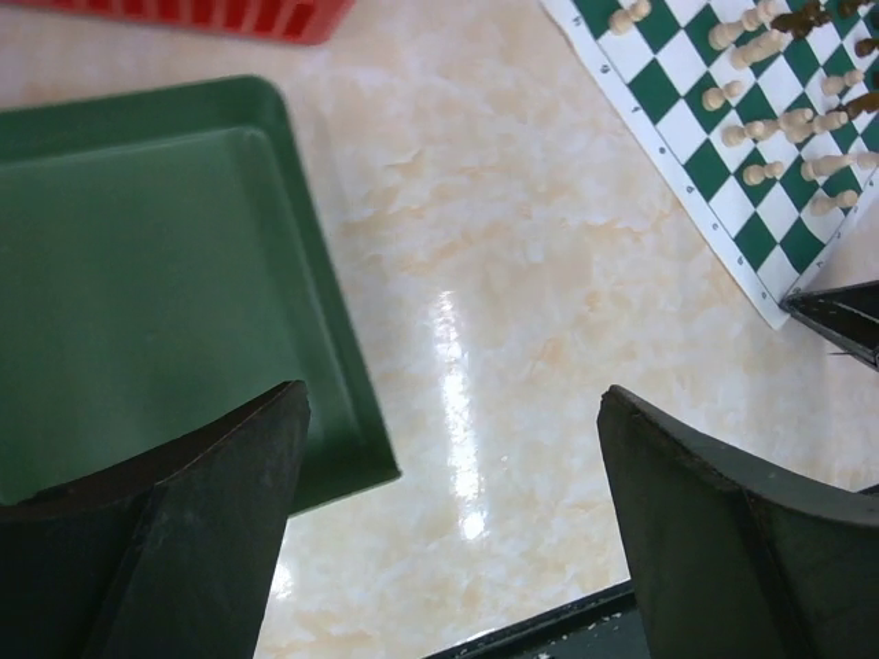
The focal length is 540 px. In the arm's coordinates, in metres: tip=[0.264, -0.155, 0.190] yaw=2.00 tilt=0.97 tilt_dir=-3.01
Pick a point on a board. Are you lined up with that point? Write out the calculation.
Board: at (654, 72)
Going straight down, the gripper lands at: (340, 375)
Offset right in the image ≈ 0.230 m
Offset up in the image ≈ 0.218 m
Image right, in the arm's axes = (cos(yaw), sin(yaw)) = (cos(2.00), sin(2.00)) = (-0.416, 0.909)
Image up, in the arm's axes = (-sin(yaw), cos(yaw)) = (-0.909, -0.416)
Move = offset right × image right + offset up × image up = 0.230 × (-0.416, 0.909) + 0.218 × (-0.909, -0.416) = (-0.294, 0.118) m
Target = tip + move = (0.264, -0.155) + (-0.294, 0.118) = (-0.030, -0.037) m
Length of the move = √((-0.294)² + 0.118²) = 0.317 m
Lined up (within 0.02 m)? 0.317 ≥ 0.02, so no
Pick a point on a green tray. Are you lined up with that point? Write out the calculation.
Green tray: at (169, 288)
Going straight down, the gripper lands at: (340, 375)
Offset right in the image ≈ -0.088 m
Offset up in the image ≈ 0.047 m
Image right, in the arm's axes = (cos(yaw), sin(yaw)) = (cos(2.00), sin(2.00)) = (-0.416, 0.909)
Image up, in the arm's axes = (-sin(yaw), cos(yaw)) = (-0.909, -0.416)
Move = offset right × image right + offset up × image up = -0.088 × (-0.416, 0.909) + 0.047 × (-0.909, -0.416) = (-0.006, -0.100) m
Target = tip + move = (0.264, -0.155) + (-0.006, -0.100) = (0.258, -0.255) m
Length of the move = √((-0.006)² + (-0.100)²) = 0.100 m
Lined up (within 0.02 m)? 0.100 ≥ 0.02, so no
